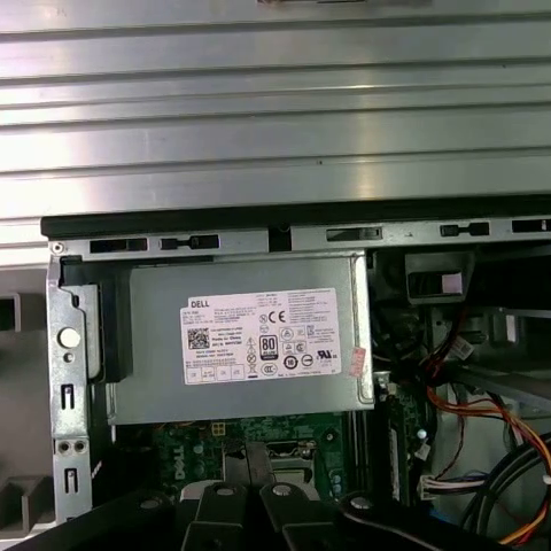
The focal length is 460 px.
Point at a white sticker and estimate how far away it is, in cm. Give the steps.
Position in the image: (255, 335)
Edges: (183, 341), (337, 331)
Size in pixels = √((337 - 183)² + (341 - 331)²) = 154 px
True size ≈ 7.6 cm
Distance = focal length · true size / size in pixels = 460 · 7.6 / 154 = 22.7 cm
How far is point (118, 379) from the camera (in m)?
0.21
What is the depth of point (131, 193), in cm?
38.2
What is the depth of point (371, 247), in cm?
21.6
